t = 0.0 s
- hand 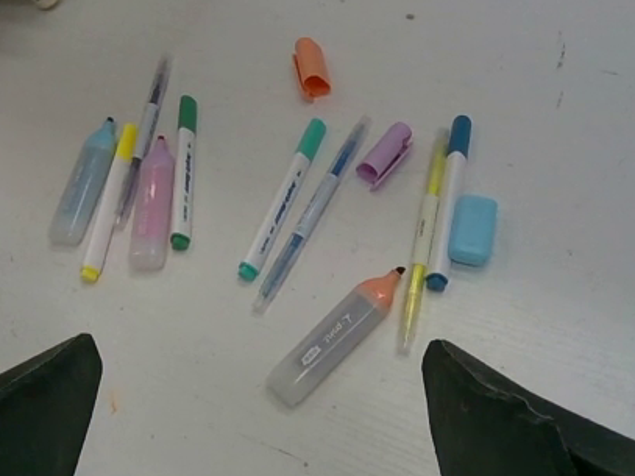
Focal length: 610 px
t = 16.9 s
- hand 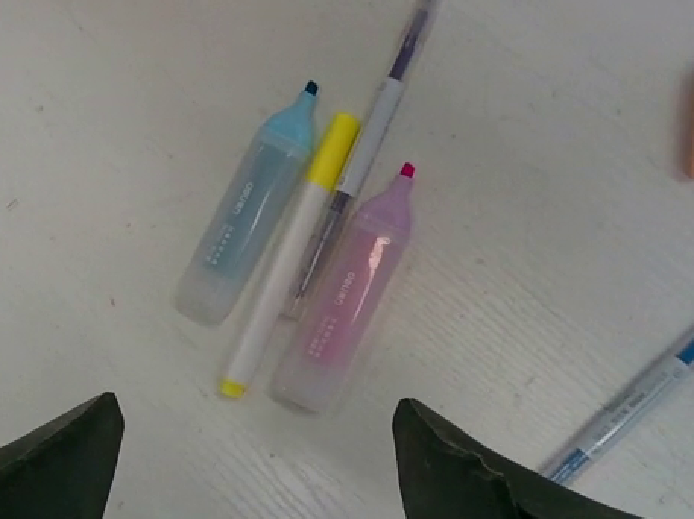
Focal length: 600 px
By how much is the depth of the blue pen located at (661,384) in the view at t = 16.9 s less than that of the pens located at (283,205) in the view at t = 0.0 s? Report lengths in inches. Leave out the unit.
7.1

